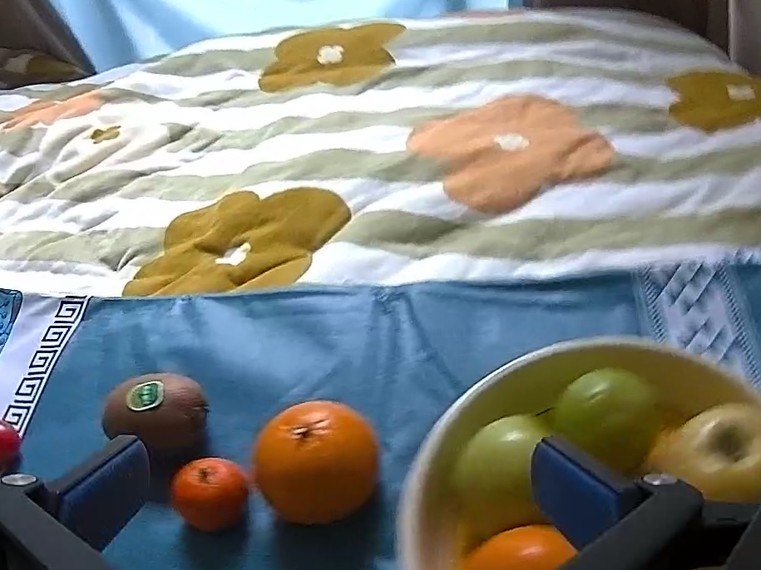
A gripper closing on the large orange seen at (x=315, y=459) needs an opening of about 0.060 m.
